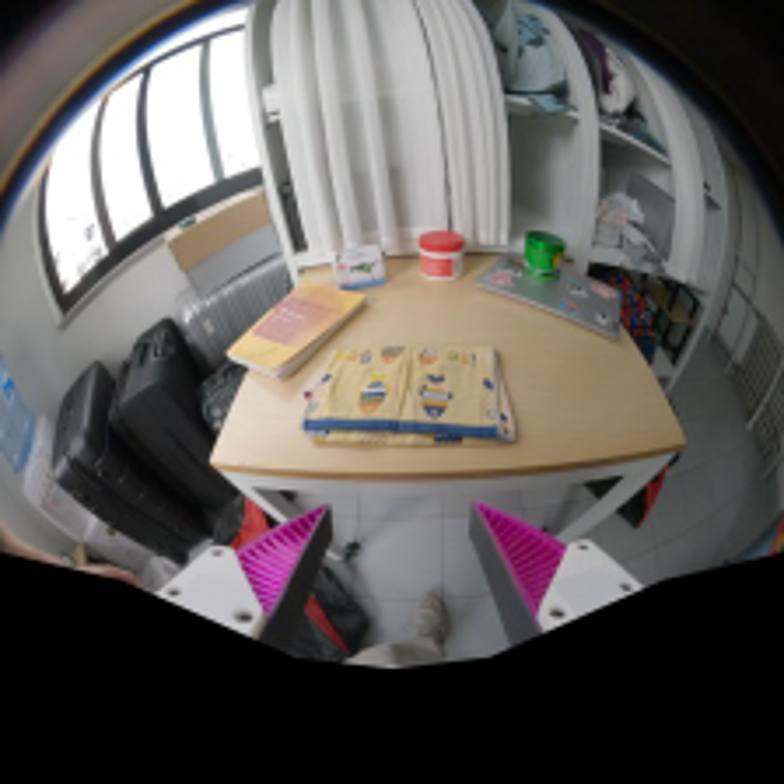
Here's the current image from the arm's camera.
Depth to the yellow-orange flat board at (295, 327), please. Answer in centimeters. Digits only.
52.2

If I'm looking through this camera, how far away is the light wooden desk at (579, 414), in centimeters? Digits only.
35.8

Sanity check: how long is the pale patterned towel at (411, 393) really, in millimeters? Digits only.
276

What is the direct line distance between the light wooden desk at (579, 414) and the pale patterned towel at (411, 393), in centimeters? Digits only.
23.4

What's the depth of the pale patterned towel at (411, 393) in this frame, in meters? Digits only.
0.408

